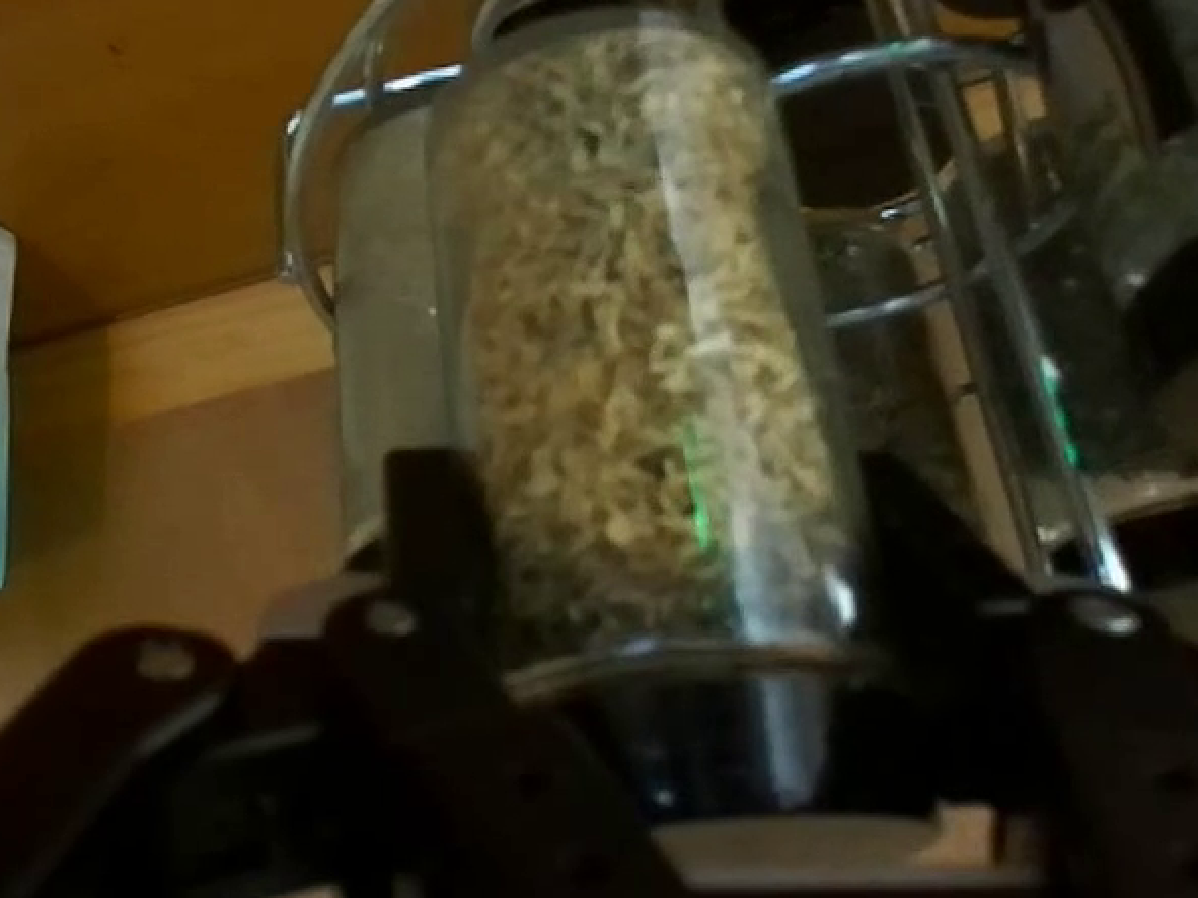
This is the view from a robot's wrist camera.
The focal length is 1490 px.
- the container near (641, 353) breadth: 39 millimetres
- depth of the container near (641, 353): 147 millimetres
